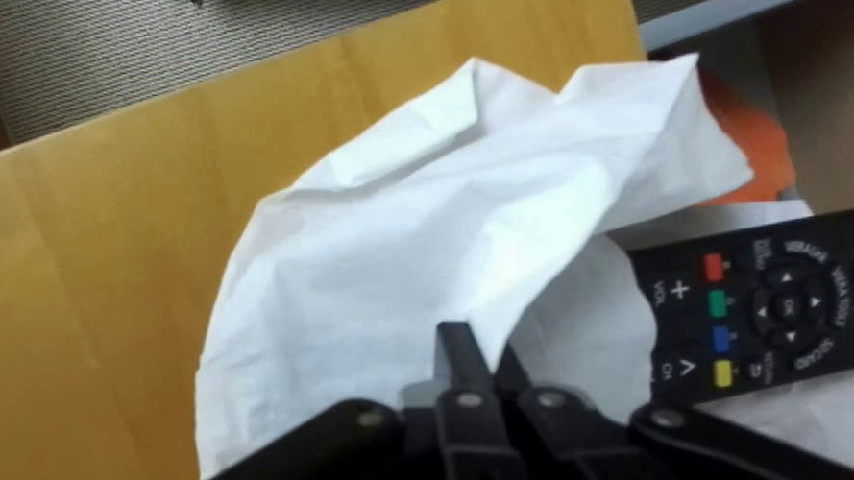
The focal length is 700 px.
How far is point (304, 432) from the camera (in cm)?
11.5
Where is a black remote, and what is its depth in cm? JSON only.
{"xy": [790, 299], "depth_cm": 21.3}
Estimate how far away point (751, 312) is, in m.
0.211
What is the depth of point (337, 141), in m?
0.205
